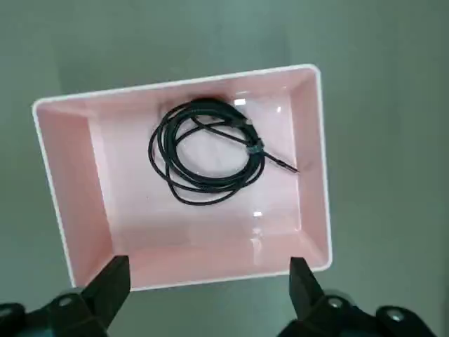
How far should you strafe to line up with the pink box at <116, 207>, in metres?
left by 0.17

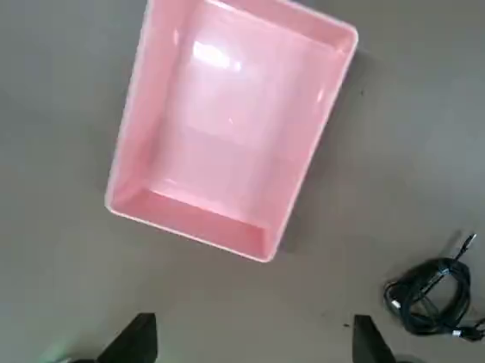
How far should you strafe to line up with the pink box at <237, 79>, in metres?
left by 0.05

